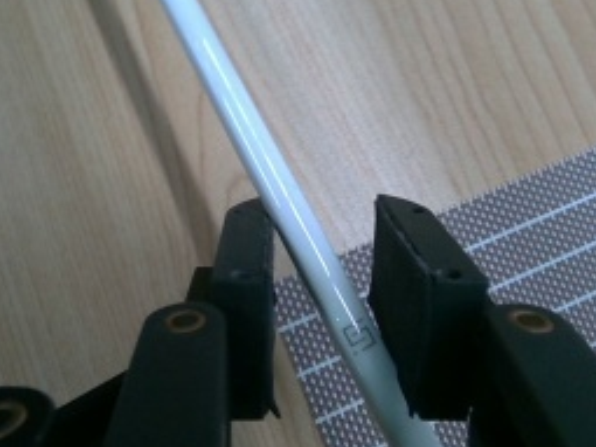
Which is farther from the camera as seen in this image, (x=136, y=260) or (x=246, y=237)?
(x=136, y=260)

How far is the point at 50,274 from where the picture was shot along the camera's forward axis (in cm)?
13.1

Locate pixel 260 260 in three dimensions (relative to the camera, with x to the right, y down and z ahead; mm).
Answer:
(-6, 6, 78)

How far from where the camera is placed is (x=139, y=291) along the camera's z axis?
13.3 centimetres

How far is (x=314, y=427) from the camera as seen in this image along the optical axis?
0.135 meters

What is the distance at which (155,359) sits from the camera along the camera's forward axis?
0.062 m

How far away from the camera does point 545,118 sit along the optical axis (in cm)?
15.4

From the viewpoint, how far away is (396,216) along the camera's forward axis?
9.2 centimetres

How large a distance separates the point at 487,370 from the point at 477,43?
11.5 cm

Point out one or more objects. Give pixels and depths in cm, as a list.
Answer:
- small square emblem (358, 338): 8.9 cm
- white chopstick (253, 150): 9.3 cm

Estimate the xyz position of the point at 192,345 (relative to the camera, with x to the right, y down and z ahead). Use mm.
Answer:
(-13, 15, 65)

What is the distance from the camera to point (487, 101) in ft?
0.499

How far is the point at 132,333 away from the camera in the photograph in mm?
132

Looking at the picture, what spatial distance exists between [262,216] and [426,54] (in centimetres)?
8.7

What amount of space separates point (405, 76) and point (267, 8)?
0.045m

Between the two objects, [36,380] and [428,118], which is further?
[428,118]

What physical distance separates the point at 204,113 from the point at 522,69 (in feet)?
0.317

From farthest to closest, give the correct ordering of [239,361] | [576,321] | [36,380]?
[576,321] > [36,380] > [239,361]
